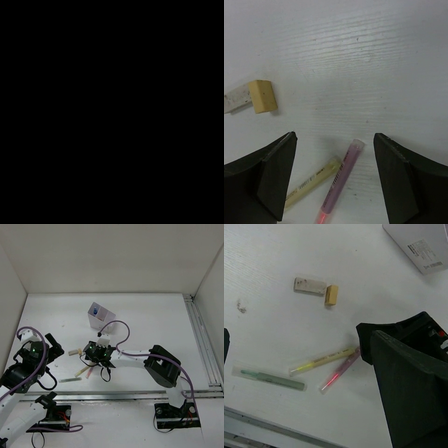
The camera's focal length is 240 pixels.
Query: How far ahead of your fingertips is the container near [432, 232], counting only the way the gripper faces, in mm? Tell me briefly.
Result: 268 mm along the approach axis.
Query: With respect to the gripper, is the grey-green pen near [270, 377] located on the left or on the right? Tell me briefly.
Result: left
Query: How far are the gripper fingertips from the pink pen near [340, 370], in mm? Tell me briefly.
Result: 272 mm, roughly.
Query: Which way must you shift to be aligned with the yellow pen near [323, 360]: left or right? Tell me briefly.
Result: Confirmed: right.
